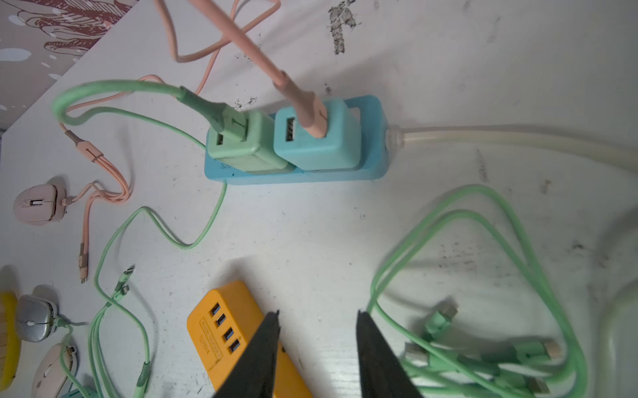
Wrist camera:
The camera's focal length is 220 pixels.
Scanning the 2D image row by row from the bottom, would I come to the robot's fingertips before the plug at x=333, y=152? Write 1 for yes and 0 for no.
1
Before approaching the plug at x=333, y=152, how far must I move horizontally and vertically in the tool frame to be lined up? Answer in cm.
right 0.7 cm and up 5.6 cm
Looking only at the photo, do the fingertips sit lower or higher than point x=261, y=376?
higher
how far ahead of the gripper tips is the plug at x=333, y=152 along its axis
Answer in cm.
roughly 4.7 cm
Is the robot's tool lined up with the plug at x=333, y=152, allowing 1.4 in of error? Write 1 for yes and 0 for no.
0
